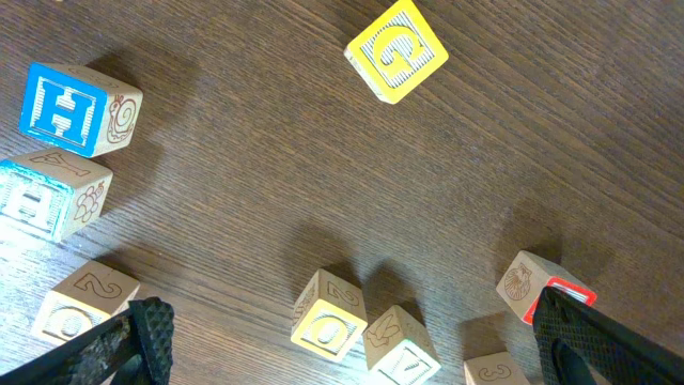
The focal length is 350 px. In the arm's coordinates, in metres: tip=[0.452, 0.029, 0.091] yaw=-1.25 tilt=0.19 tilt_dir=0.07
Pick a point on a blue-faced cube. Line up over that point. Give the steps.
Blue-faced cube: pixel (56, 183)
Going straight down, the gripper lands at: (332, 205)
Offset right in the image ≈ -0.121 m
Offset up in the image ≈ 0.020 m
Image right, in the arm's axes = (cos(yaw), sin(yaw)) = (cos(-1.25), sin(-1.25)) = (0.315, -0.949)
Image up, in the arm's axes = (-sin(yaw), cos(yaw)) = (0.949, 0.315)
Move = offset right × image right + offset up × image up = -0.121 × (0.315, -0.949) + 0.020 × (0.949, 0.315) = (-0.019, 0.121) m
Goal = tip + move = (0.452, 0.029) + (-0.019, 0.121) = (0.433, 0.150) m
Length of the move = √((-0.019)² + 0.121²) = 0.122 m
Lined up to begin with (within 0.02 m)? 0.122 ≥ 0.02, so no
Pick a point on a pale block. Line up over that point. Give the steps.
Pale block: pixel (91, 295)
Going straight down, the gripper lands at: (332, 205)
Offset right in the image ≈ -0.122 m
Offset up in the image ≈ -0.040 m
Image right, in the arm's axes = (cos(yaw), sin(yaw)) = (cos(-1.25), sin(-1.25)) = (0.315, -0.949)
Image up, in the arm's axes = (-sin(yaw), cos(yaw)) = (0.949, 0.315)
Move = offset right × image right + offset up × image up = -0.122 × (0.315, -0.949) + (-0.040) × (0.949, 0.315) = (-0.076, 0.103) m
Goal = tip + move = (0.452, 0.029) + (-0.076, 0.103) = (0.376, 0.132) m
Length of the move = √((-0.076)² + 0.103²) = 0.128 m
Lined up to begin with (within 0.02 m)? 0.128 ≥ 0.02, so no
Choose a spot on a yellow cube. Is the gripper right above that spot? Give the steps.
Yellow cube: pixel (395, 54)
Going straight down, the gripper lands at: (332, 205)
Offset right in the image ≈ 0.024 m
Offset up in the image ≈ 0.075 m
Image right, in the arm's axes = (cos(yaw), sin(yaw)) = (cos(-1.25), sin(-1.25)) = (0.315, -0.949)
Image up, in the arm's axes = (-sin(yaw), cos(yaw)) = (0.949, 0.315)
Move = offset right × image right + offset up × image up = 0.024 × (0.315, -0.949) + 0.075 × (0.949, 0.315) = (0.079, 0.001) m
Goal = tip + move = (0.452, 0.029) + (0.079, 0.001) = (0.531, 0.030) m
Length of the move = √(0.079² + 0.001²) = 0.079 m
Lined up (within 0.02 m)? 0.079 ≥ 0.02, so no
